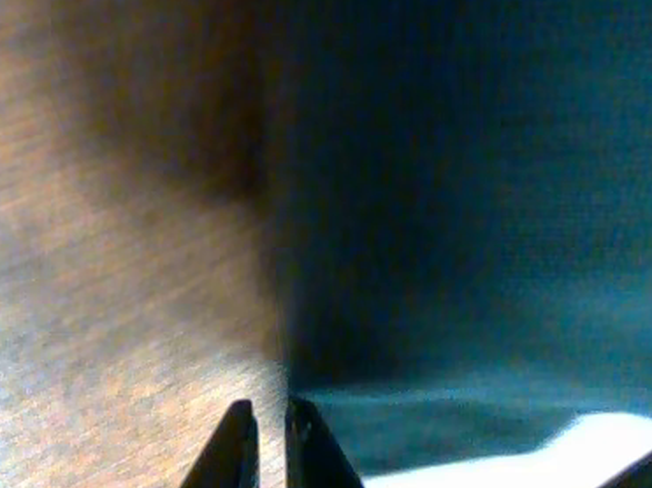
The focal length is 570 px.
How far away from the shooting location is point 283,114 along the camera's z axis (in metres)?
0.088

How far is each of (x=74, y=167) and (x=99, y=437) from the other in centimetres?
5.6

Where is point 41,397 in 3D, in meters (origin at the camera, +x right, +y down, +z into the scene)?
(-0.050, 0.027, 0.096)

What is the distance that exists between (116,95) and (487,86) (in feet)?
0.193

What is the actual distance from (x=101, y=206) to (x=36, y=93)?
1.9cm

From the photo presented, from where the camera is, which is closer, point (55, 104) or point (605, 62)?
point (55, 104)

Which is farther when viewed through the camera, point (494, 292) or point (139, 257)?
point (494, 292)

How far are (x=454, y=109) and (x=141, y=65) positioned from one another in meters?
0.050

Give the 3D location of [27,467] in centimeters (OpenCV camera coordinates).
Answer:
(-5.6, 4.2, 10.2)

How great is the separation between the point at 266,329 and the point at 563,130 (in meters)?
0.066

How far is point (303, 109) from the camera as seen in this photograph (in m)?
0.089

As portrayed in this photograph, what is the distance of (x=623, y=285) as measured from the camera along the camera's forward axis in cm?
13.7

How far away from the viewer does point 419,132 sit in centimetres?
9.6

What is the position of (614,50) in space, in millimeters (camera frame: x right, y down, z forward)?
(48, -33, 99)

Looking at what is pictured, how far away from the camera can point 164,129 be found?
0.273ft

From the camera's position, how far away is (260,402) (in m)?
0.124

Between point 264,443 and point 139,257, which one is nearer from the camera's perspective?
point 139,257

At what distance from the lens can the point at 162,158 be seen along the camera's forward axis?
86mm

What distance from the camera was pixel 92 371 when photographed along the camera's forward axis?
99mm

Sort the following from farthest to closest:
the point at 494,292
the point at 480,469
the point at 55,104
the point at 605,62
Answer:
the point at 480,469
the point at 494,292
the point at 605,62
the point at 55,104

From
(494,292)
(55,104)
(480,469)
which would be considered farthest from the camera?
(480,469)

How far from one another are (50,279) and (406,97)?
0.063 metres

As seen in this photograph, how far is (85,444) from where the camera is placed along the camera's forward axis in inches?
4.19
